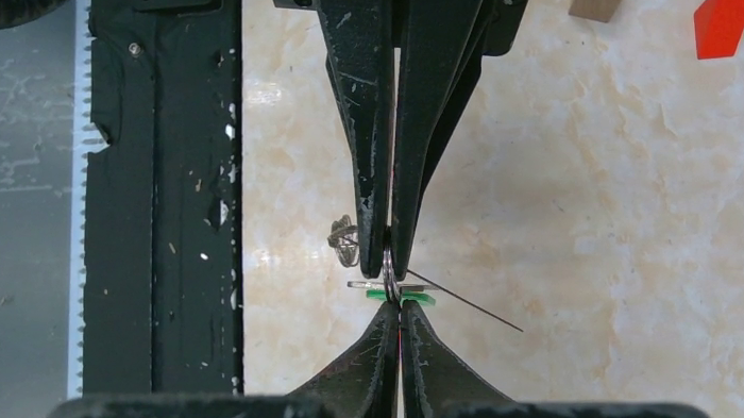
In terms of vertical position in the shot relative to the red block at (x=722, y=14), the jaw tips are further down.
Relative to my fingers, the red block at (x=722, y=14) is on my right.
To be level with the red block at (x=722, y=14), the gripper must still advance 23.3 centimetres.
